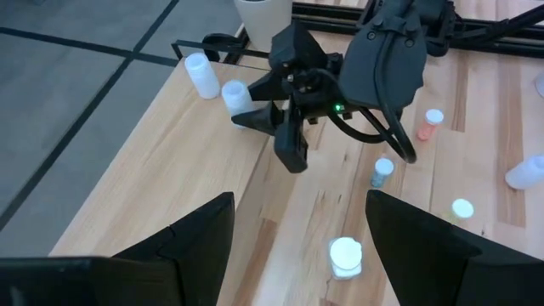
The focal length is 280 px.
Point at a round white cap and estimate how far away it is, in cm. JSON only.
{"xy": [346, 249], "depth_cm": 34.8}
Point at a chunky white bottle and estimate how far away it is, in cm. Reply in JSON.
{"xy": [199, 68], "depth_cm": 36.5}
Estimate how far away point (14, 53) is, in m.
2.135
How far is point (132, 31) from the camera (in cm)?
208.9
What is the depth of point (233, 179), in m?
0.343
